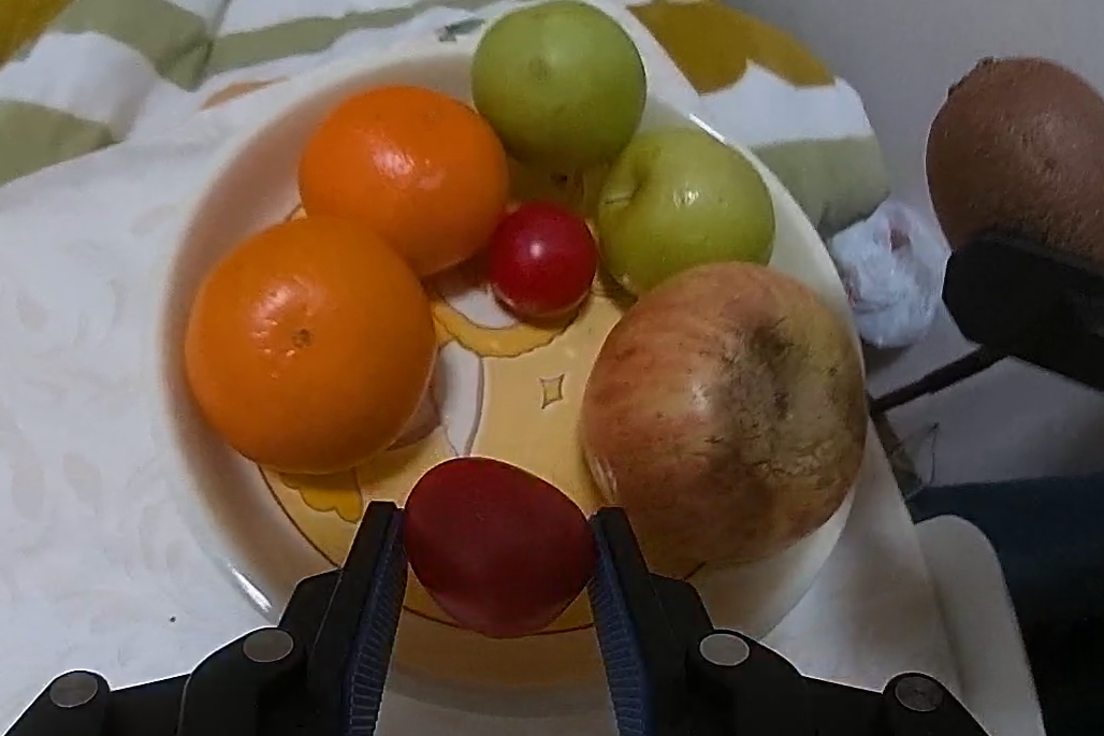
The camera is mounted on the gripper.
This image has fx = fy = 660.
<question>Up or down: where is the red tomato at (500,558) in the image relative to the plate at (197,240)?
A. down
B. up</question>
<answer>A</answer>
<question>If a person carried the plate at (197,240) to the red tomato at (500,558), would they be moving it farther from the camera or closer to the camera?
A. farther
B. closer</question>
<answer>B</answer>
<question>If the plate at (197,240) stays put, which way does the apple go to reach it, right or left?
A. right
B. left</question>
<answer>B</answer>
